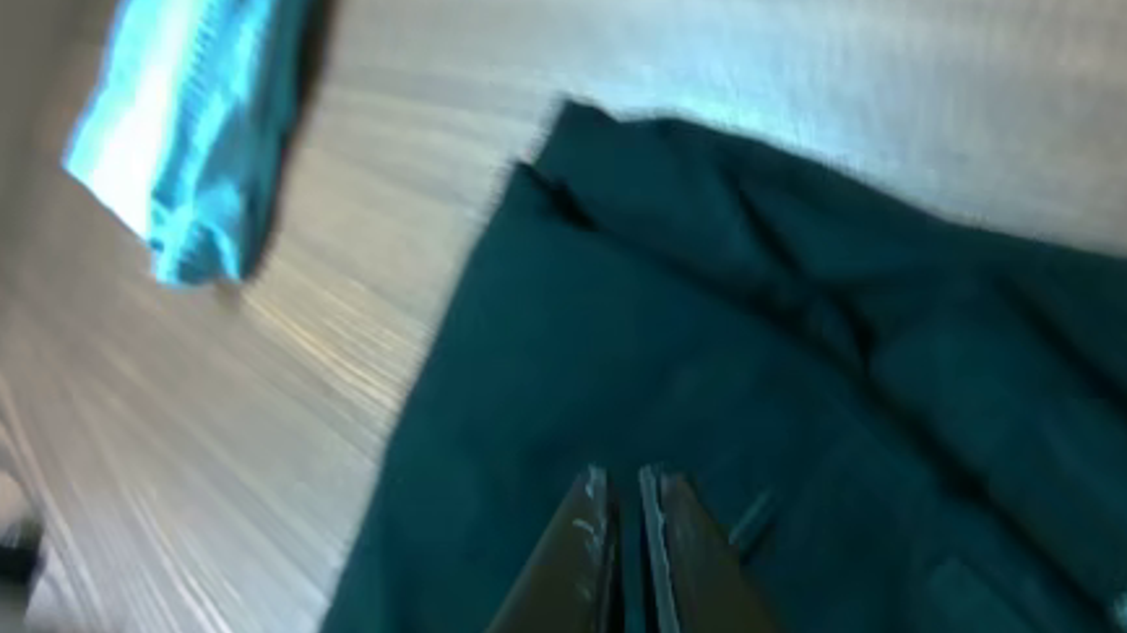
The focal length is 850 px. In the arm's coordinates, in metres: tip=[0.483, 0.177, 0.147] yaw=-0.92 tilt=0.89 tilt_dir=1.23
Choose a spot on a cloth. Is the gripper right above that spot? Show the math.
Cloth: pixel (183, 126)
Where the gripper would land: (975, 472)
Error right in the picture ≈ -0.392 m
Error up in the picture ≈ 0.170 m
Picture right, in the arm's axes = (cos(yaw), sin(yaw)) = (cos(-0.92), sin(-0.92)) = (0.606, -0.796)
Picture up, in the arm's axes = (-sin(yaw), cos(yaw)) = (0.796, 0.606)
Move = error right * picture right + error up * picture up = -0.392 * (0.606, -0.796) + 0.170 * (0.796, 0.606) = (-0.102, 0.415) m
New position = tip + move = (0.483, 0.177) + (-0.102, 0.415) = (0.381, 0.592) m
Length of the move = sqrt((-0.102)^2 + 0.415^2) = 0.427 m
Lined up (within 0.02 m)? 0.427 >= 0.02, so no
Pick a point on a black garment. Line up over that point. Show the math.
Black garment: pixel (995, 405)
Where the gripper would land: (975, 472)
Error right in the picture ≈ 0.007 m
Error up in the picture ≈ 0.016 m
Picture right, in the arm's axes = (cos(yaw), sin(yaw)) = (cos(-0.92), sin(-0.92)) = (0.606, -0.796)
Picture up, in the arm's axes = (-sin(yaw), cos(yaw)) = (0.796, 0.606)
Move = error right * picture right + error up * picture up = 0.007 * (0.606, -0.796) + 0.016 * (0.796, 0.606) = (0.017, 0.004) m
New position = tip + move = (0.483, 0.177) + (0.017, 0.004) = (0.500, 0.181) m
Length of the move = sqrt(0.017^2 + 0.004^2) = 0.017 m
Lined up before moving (within 0.02 m)? 0.017 < 0.02, so yes
